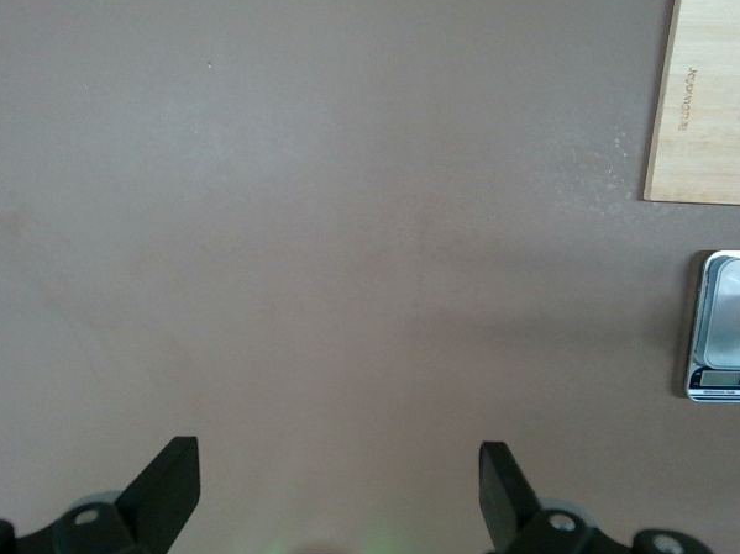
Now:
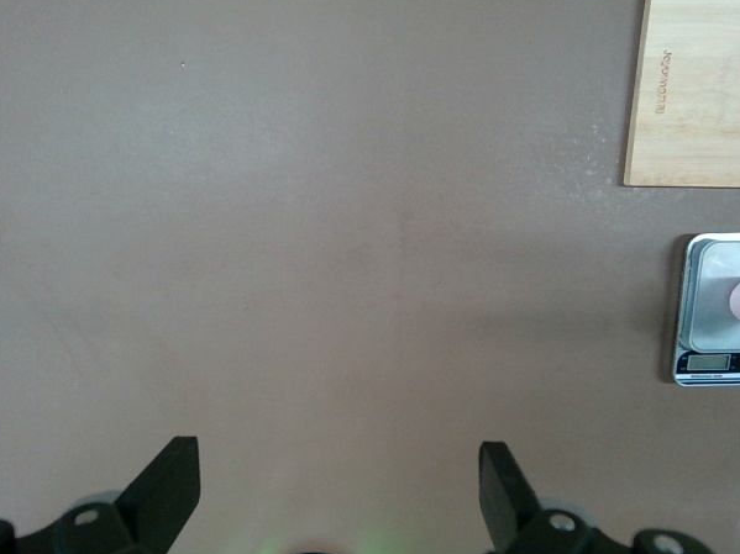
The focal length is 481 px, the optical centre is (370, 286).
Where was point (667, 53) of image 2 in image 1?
[692, 71]
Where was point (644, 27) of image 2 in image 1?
[670, 44]
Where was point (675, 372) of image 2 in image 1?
[688, 387]
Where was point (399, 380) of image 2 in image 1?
[412, 387]
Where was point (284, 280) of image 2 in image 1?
[302, 283]
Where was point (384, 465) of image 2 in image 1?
[394, 471]
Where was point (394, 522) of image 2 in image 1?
[402, 528]
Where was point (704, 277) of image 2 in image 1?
[721, 293]
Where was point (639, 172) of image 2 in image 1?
[659, 187]
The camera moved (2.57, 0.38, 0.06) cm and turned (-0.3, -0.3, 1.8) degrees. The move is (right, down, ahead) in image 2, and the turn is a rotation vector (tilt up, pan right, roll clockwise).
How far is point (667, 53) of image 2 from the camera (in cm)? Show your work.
Same point in image 1: (692, 71)
Lens distortion: small
Corrected for the turn = (692, 71) rotated by (0.3, 0.3, -1.8) degrees = (689, 57)
Disparity in x = 689 - 667 = 22 px
Pixels from centre = 689 - 370 = 319 px
Depth = (focal length × move right - pixels from centre × move ahead) / disparity = (481 × 2.57 - 319 × 0.06) / 22 = (1236.17 - 19.14) / 22 = 1217.03 / 22 = 55.3 cm
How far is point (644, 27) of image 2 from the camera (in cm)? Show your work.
Same point in image 1: (670, 44)
Lens distortion: small
Corrected for the turn = (670, 44) rotated by (0.3, 0.3, -1.8) degrees = (666, 31)
Disparity in x = 666 - 644 = 22 px
Pixels from centre = 666 - 370 = 296 px
Depth = (focal length × move right - pixels from centre × move ahead) / disparity = (481 × 2.57 - 296 × 0.06) / 22 = (1236.17 - 17.76) / 22 = 1218.41 / 22 = 55.4 cm
